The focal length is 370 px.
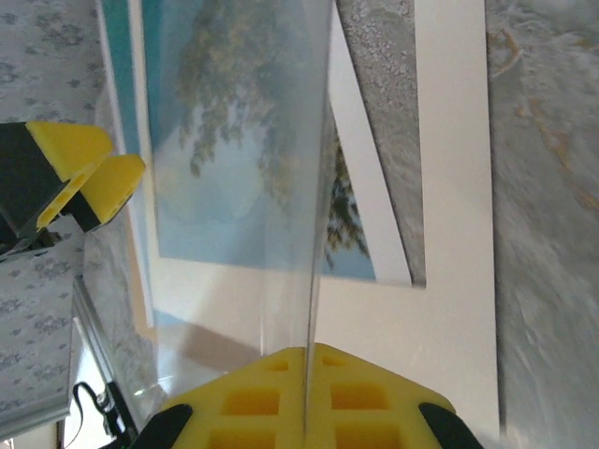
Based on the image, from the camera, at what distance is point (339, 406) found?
2.81 inches

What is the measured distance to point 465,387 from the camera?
0.13 m

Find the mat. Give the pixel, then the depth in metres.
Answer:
(449,187), 0.133 metres

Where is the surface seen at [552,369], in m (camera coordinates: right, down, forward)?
(0.079, 0.045, 0.114)

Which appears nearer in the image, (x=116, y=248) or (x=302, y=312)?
(x=302, y=312)

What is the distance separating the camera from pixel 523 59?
0.11 meters

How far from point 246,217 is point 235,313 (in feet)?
0.22

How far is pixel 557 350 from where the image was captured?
0.11 meters

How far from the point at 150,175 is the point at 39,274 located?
38.0 centimetres

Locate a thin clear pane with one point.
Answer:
(314, 187)

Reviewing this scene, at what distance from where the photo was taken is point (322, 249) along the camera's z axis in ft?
0.59

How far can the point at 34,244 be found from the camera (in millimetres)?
229

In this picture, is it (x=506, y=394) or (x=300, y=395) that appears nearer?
(x=300, y=395)

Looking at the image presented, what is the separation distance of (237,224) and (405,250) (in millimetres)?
119

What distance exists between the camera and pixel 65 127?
199mm

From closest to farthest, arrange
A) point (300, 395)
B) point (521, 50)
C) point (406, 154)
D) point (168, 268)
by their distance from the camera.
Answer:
point (300, 395) → point (521, 50) → point (406, 154) → point (168, 268)

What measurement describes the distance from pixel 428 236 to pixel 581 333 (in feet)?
0.18

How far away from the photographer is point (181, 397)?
2.64 inches

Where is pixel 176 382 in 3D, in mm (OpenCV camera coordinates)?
(-110, 140, 323)
